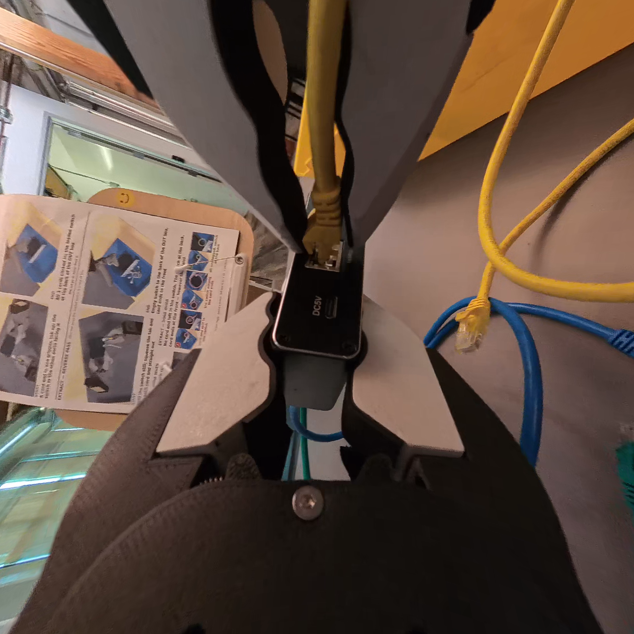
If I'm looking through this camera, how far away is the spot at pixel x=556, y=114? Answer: About 7.3 inches
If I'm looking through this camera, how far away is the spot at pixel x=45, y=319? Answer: About 14.2 inches
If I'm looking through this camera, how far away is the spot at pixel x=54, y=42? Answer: About 77.1 inches
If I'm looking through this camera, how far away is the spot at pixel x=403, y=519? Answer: About 1.9 inches
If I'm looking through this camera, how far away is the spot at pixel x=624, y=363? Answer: About 5.6 inches
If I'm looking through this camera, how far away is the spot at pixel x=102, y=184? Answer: About 180.1 inches
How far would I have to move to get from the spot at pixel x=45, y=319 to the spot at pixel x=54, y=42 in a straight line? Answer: About 118.8 inches
